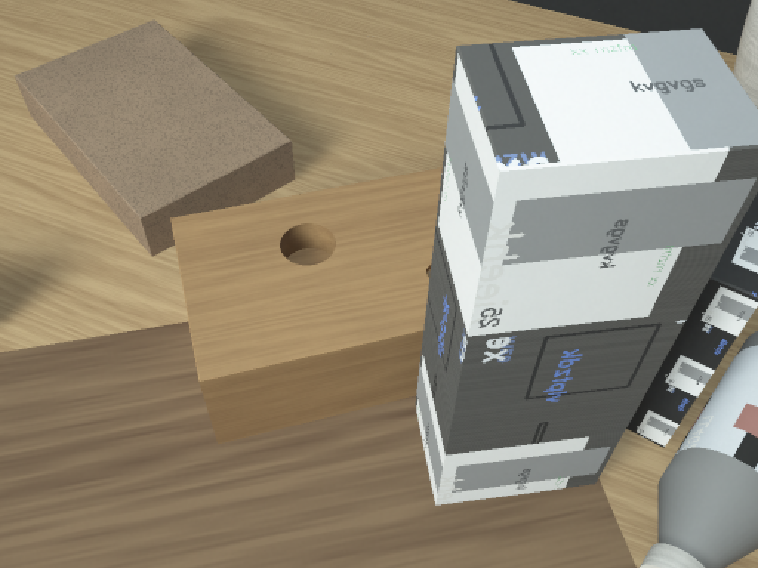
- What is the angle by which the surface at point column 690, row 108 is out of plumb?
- 90°
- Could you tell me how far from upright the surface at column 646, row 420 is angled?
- 0°
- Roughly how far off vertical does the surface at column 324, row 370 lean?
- 0°
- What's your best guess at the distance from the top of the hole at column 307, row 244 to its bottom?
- 2 cm
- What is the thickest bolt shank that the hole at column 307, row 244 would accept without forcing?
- 3 cm
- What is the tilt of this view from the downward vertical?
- 39°
